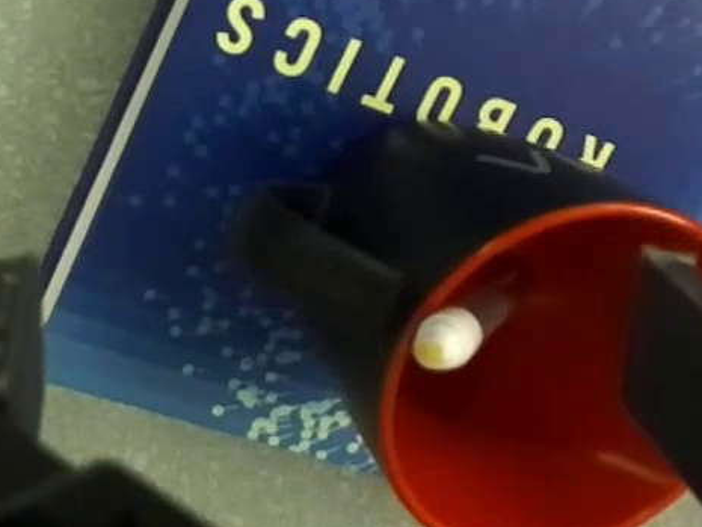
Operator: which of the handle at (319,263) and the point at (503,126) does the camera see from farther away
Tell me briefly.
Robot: The point at (503,126).
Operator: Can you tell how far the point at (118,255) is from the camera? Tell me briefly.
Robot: I'd say 29.9 cm.
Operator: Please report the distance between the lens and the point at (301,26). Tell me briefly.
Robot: Somewhere near 29.1 cm.
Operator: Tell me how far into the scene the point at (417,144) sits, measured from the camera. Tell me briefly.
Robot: About 28.9 cm.
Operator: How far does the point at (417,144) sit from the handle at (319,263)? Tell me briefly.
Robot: About 6.2 cm apart.
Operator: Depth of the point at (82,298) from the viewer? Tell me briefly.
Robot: Depth: 30.0 cm.
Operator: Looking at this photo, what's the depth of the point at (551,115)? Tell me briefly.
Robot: Looks like 32.9 cm.
